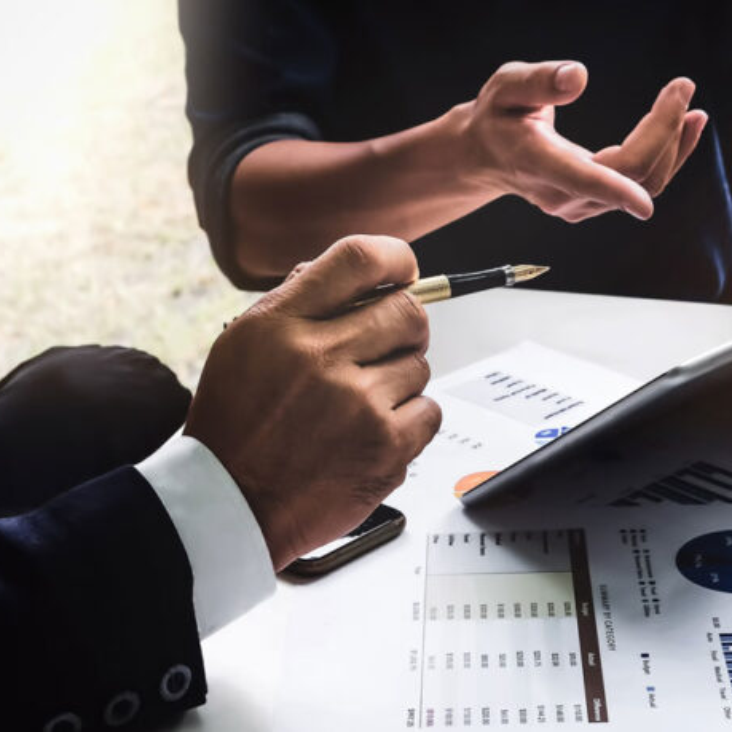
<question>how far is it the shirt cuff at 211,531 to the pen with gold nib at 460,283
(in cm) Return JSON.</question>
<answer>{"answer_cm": 15.5}</answer>
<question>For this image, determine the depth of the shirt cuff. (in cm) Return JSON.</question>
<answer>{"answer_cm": 65.5}</answer>
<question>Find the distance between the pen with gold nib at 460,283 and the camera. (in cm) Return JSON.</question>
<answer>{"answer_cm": 73.5}</answer>
